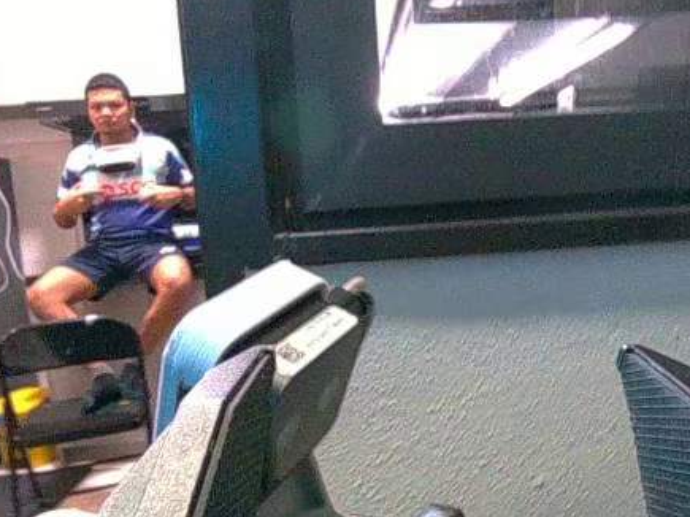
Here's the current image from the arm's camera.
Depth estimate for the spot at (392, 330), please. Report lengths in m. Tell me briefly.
Roughly 0.449 m.
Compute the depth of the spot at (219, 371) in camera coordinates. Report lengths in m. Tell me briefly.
About 0.102 m.
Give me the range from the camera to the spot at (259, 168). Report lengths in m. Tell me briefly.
Looks like 0.416 m.
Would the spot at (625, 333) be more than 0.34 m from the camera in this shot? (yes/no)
yes
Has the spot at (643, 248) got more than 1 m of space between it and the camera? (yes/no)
no
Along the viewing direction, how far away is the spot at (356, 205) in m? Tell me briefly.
About 0.453 m.
